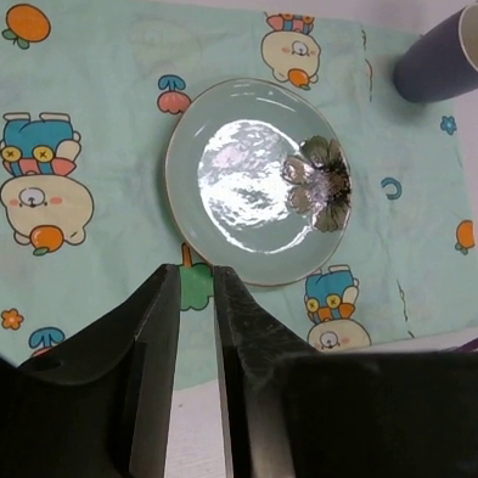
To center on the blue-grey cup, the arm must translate right.
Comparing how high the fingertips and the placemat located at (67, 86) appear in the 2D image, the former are lower.
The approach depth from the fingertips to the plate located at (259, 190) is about 235 millimeters.
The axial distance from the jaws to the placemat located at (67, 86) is 269 millimeters.
